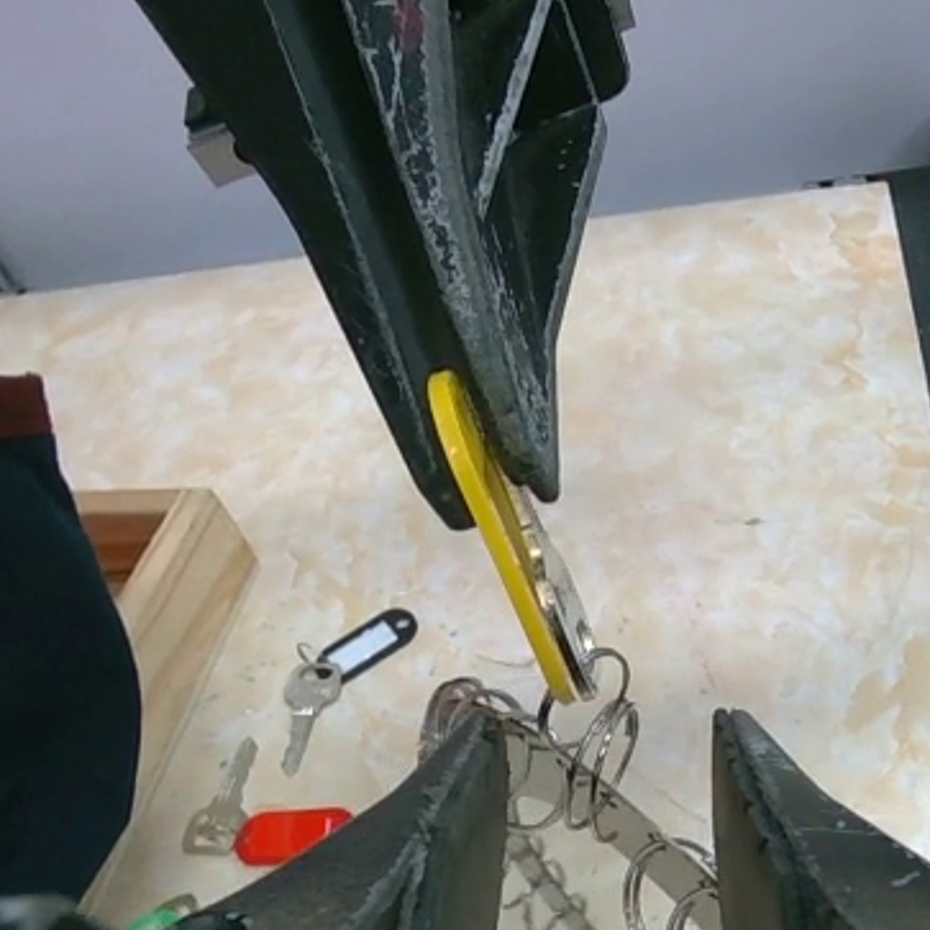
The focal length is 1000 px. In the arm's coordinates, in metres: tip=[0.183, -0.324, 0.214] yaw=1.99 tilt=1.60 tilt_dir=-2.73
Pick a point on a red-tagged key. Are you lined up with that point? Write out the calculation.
Red-tagged key: at (275, 836)
Where the gripper would land if it went straight down: (611, 737)
Offset right in the picture ≈ -0.179 m
Offset up in the picture ≈ 0.105 m, after correcting for the viewing angle (in raw pixels, the point is below the landing spot)
Picture right, in the arm's axes = (cos(yaw), sin(yaw)) = (cos(1.99), sin(1.99)) = (-0.407, 0.913)
Picture up, in the arm's axes = (-sin(yaw), cos(yaw)) = (-0.913, -0.407)
Move = offset right × picture right + offset up × picture up = -0.179 × (-0.407, 0.913) + 0.105 × (-0.913, -0.407) = (-0.023, -0.206) m
New position = tip + move = (0.183, -0.324) + (-0.023, -0.206) = (0.160, -0.530) m
Length of the move = √((-0.023)² + (-0.206)²) = 0.207 m
Lined up (within 0.02 m)? 0.207 ≥ 0.02, so no
